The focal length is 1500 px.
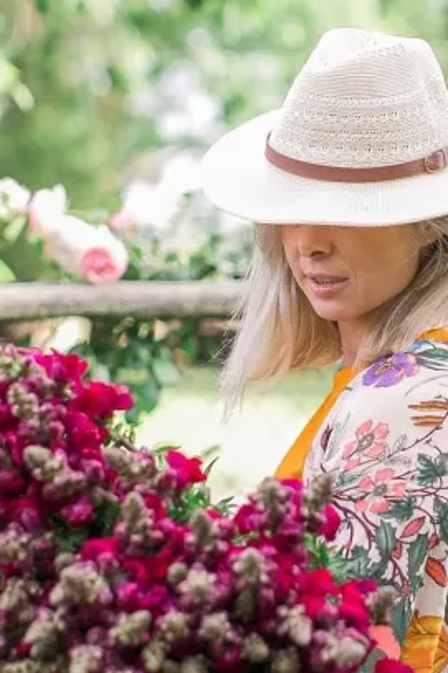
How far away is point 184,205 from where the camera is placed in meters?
3.13

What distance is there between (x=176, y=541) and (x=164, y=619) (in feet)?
0.30

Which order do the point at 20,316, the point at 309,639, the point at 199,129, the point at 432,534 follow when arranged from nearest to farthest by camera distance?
the point at 309,639 → the point at 432,534 → the point at 20,316 → the point at 199,129

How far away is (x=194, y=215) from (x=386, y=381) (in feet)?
5.70

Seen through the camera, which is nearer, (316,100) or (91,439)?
(91,439)

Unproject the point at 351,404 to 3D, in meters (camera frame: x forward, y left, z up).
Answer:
(1.58, -0.13, -0.07)

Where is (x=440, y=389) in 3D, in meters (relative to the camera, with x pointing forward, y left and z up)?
(1.55, -0.23, -0.05)

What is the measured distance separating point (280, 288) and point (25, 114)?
12439 millimetres

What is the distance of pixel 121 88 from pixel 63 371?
915 centimetres

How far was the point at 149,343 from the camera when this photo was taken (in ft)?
9.56

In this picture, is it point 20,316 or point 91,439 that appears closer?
point 91,439

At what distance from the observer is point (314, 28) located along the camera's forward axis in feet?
38.5

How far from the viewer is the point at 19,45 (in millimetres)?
12800

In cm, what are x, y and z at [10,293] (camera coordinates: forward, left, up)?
(266, 37, 7)

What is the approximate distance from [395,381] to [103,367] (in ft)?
4.43

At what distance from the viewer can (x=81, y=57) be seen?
13699 mm

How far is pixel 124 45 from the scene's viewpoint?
13.3 metres

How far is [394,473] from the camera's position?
150cm

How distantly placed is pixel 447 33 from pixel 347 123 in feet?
40.5

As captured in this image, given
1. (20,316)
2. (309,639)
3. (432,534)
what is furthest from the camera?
(20,316)

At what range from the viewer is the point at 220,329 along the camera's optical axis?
2.97 meters

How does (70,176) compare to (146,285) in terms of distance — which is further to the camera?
(70,176)

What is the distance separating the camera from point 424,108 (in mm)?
1700
